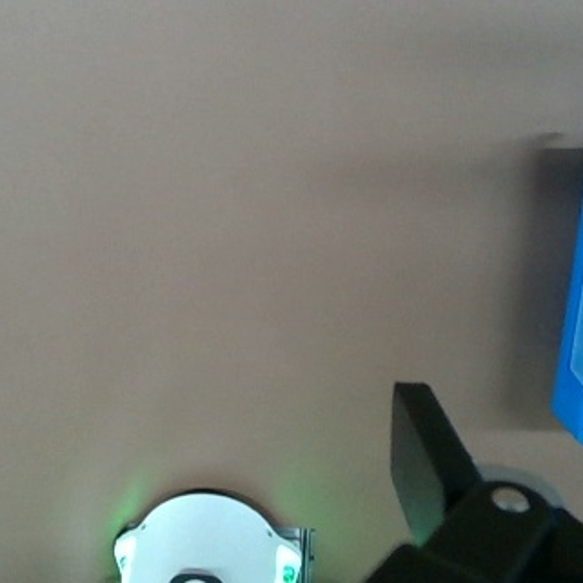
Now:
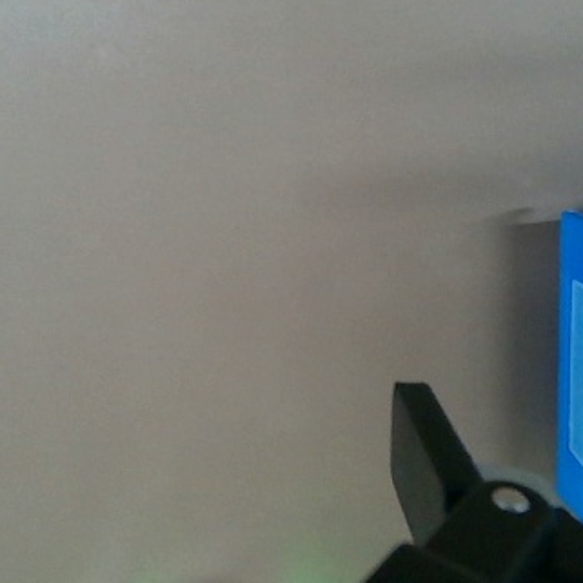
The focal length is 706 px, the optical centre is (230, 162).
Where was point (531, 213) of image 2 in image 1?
[560, 138]
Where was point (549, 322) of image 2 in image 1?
[564, 247]
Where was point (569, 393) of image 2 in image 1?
[577, 316]
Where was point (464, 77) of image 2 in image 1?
out of view
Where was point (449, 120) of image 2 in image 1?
[491, 37]
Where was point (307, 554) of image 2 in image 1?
[303, 453]
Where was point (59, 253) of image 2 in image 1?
[87, 140]
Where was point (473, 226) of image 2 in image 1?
[502, 146]
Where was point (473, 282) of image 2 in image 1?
[495, 202]
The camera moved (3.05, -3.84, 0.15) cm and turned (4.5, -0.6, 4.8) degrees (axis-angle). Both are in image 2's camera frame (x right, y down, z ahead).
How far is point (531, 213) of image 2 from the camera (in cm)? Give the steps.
Match in image 1: (560, 138)
Lens distortion: small
Without the rotation = (560, 138) rotated by (-4.5, 0.6, -4.8) degrees = (568, 165)
Disparity in y = 165 - 213 = -48 px
Pixels from centre = 165 - 162 = 3 px
Depth = (focal length · move down - pixels from centre · move ahead) / disparity = (706 · (-3.84) - 3 · 0.15) / (-48) = (-2711.04 - 0.45) / (-48) = -2711.49 / (-48) = 56.5 cm
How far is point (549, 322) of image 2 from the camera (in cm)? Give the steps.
Match in image 1: (564, 247)
Lens distortion: small
Without the rotation = (564, 247) rotated by (-4.5, 0.6, -4.8) degrees = (585, 275)
Disparity in y = 275 - 322 = -47 px
Pixels from centre = 275 - 162 = 113 px
Depth = (focal length · move down - pixels from centre · move ahead) / disparity = (706 · (-3.84) - 113 · 0.15) / (-47) = (-2711.04 - 16.95) / (-47) = -2727.99 / (-47) = 58.0 cm
